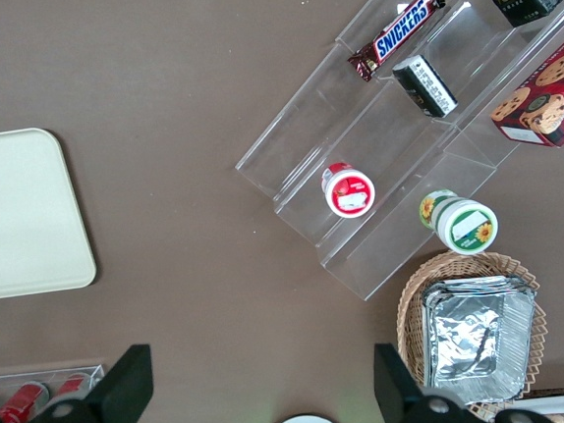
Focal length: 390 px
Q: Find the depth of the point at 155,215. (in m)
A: Roughly 0.602 m
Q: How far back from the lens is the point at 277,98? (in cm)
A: Roughly 55.6 cm
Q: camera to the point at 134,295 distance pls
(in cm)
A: Roughly 64.0 cm
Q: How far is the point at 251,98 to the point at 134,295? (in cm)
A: Roughly 36.7 cm
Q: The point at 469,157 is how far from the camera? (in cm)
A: Roughly 52.1 cm
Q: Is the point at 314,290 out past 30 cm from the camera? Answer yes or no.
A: Yes
